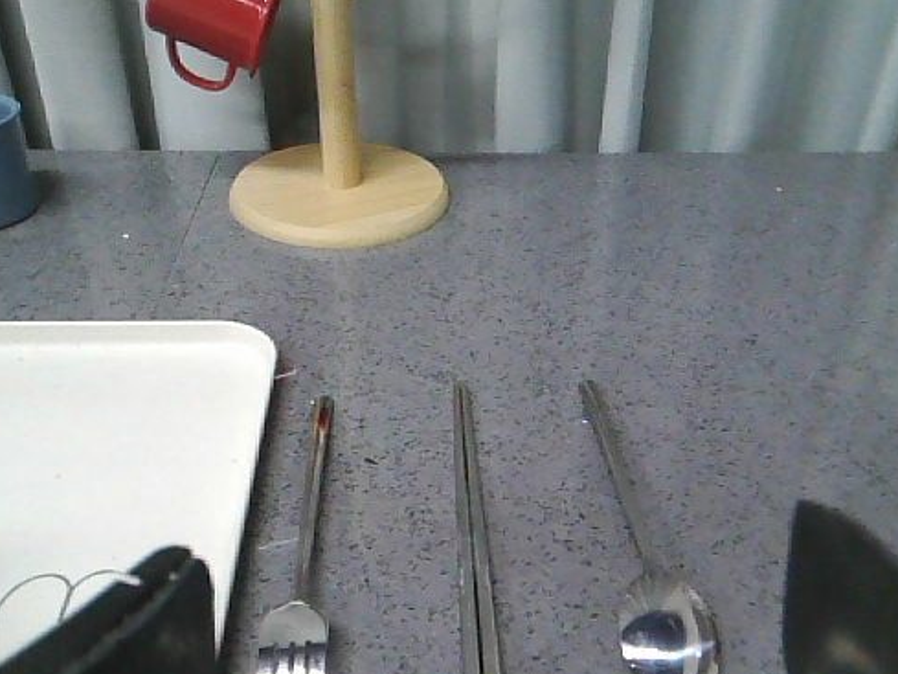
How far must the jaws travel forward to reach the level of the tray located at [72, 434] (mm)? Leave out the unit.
281
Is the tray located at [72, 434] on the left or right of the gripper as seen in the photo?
left
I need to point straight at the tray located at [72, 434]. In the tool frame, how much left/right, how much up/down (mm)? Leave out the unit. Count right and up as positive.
(-197, -110)
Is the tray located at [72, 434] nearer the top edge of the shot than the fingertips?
yes
